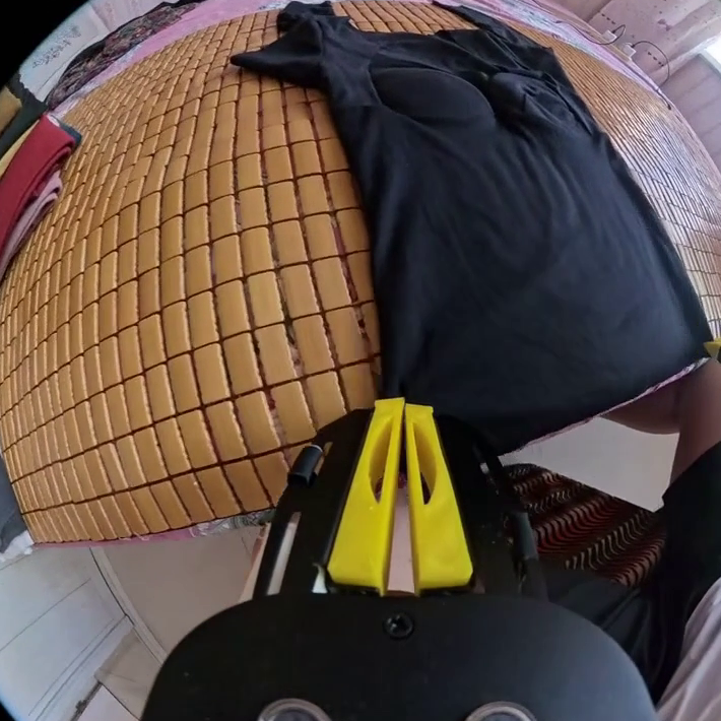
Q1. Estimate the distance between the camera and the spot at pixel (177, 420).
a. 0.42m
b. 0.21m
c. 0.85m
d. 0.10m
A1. b

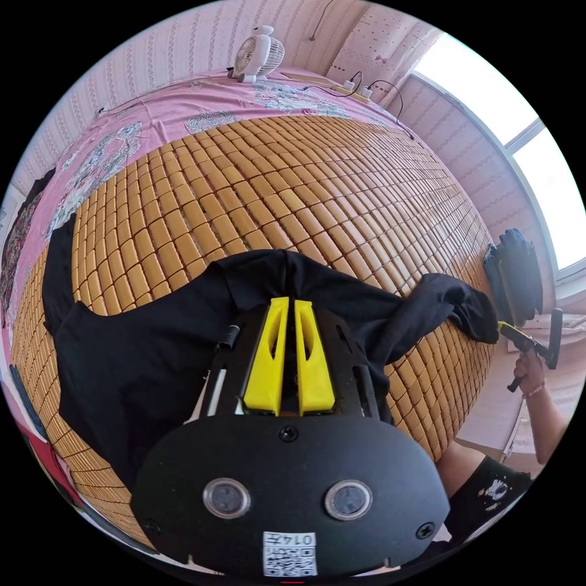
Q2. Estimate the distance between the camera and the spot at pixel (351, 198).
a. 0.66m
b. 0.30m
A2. b

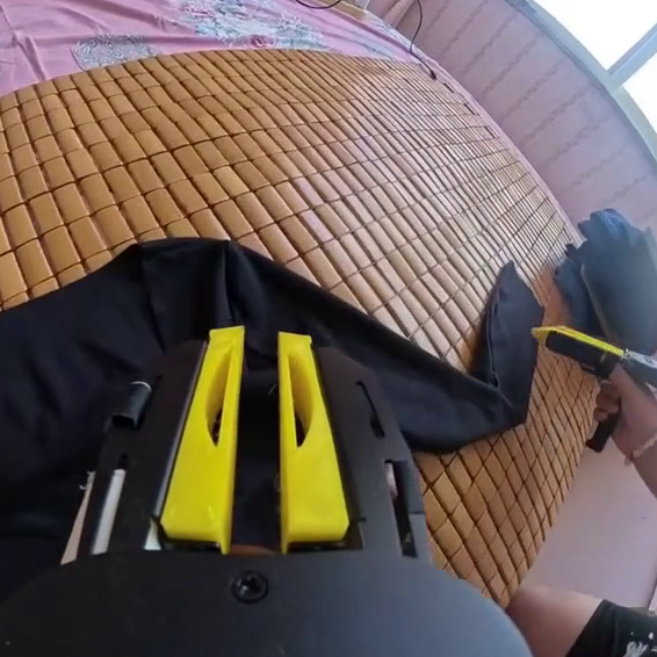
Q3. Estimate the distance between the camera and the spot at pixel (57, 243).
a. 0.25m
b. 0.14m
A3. a

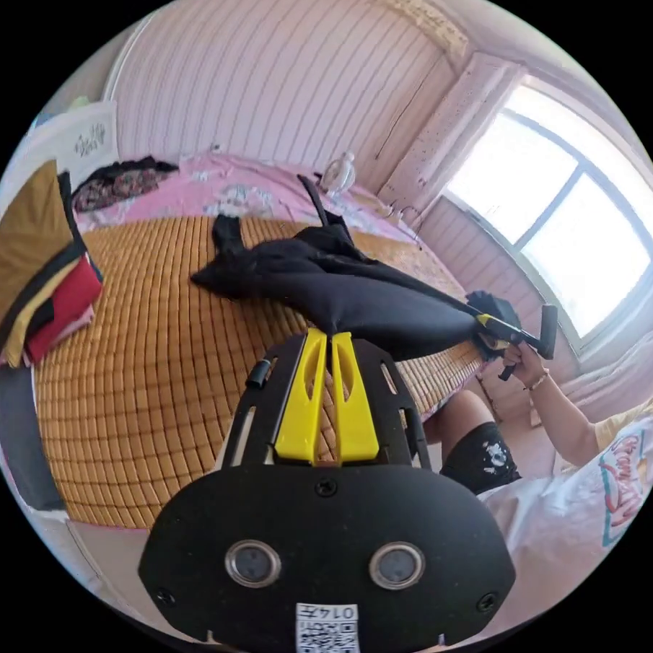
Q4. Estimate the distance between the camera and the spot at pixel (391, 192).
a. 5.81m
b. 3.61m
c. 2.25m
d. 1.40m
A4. c

